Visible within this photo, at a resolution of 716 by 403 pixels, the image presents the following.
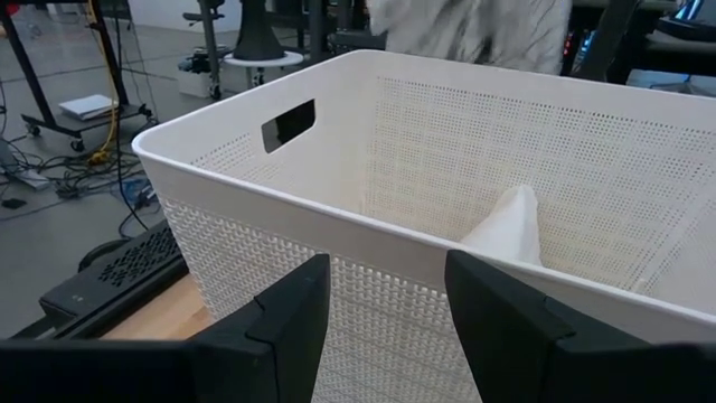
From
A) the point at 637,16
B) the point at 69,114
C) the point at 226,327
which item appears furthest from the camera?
the point at 69,114

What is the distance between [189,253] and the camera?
218mm

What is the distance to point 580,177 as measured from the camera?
0.377 m

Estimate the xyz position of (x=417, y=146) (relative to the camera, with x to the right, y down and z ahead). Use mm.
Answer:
(67, -69, 427)

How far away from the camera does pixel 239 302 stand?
8.88 inches

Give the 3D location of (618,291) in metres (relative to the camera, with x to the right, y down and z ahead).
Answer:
(0.083, 0.028, 0.116)

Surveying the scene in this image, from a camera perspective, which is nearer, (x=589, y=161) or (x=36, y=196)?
(x=589, y=161)

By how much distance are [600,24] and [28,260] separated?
2090 millimetres

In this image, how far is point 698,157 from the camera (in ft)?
1.092

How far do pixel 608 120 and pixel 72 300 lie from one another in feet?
2.493

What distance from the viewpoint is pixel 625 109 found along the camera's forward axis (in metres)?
0.337

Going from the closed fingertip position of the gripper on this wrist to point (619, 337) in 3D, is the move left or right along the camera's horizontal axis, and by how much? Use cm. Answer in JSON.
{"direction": "right", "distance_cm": 3.2}

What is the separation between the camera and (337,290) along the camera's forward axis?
0.176 meters

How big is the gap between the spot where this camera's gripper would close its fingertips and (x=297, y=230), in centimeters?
6.7

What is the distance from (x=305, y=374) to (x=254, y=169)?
225 mm

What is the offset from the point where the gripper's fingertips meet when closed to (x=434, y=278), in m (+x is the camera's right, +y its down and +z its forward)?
(0.019, 0.010, 0.035)

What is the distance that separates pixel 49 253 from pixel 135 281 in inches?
63.27

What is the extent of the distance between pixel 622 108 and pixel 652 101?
0.023m

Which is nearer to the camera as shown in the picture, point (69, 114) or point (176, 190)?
point (176, 190)

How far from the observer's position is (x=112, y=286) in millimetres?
593

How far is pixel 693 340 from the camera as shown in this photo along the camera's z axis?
0.372 ft

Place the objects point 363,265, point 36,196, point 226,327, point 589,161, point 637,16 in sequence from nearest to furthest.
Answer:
1. point 226,327
2. point 363,265
3. point 589,161
4. point 637,16
5. point 36,196

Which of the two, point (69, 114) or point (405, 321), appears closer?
point (405, 321)

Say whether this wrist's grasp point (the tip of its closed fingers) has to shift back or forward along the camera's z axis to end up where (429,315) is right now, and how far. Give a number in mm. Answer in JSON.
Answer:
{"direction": "forward", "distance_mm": 49}

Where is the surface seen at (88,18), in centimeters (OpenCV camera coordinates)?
(-166.2, -114.0, 218.9)

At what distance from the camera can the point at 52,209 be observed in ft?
5.998

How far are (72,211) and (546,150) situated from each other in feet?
7.256
